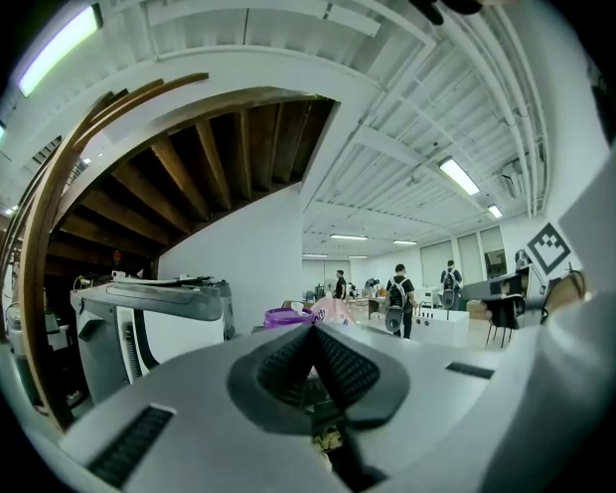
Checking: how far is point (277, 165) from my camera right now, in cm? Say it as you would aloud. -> one hundred fifty-six centimetres
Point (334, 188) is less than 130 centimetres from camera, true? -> nope
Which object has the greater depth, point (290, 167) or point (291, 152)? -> point (290, 167)
